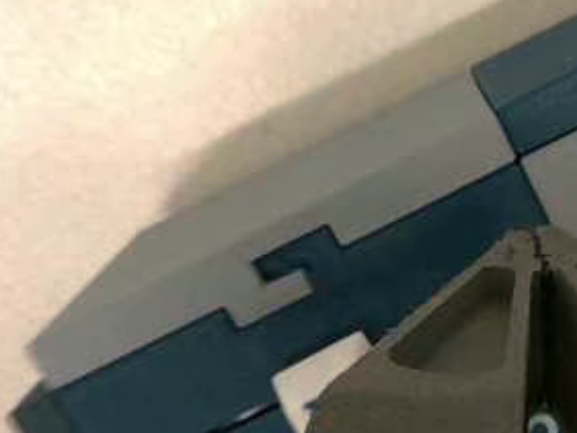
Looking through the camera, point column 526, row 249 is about 12.4 centimeters away.
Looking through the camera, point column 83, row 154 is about 26.5 centimeters away.
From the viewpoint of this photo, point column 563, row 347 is 11.7 centimeters away.
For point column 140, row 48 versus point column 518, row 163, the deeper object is point column 140, row 48.
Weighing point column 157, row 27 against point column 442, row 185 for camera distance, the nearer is point column 442, row 185.
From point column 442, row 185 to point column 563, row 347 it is 5.5 centimeters.
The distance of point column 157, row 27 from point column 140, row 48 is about 0.7 centimeters.
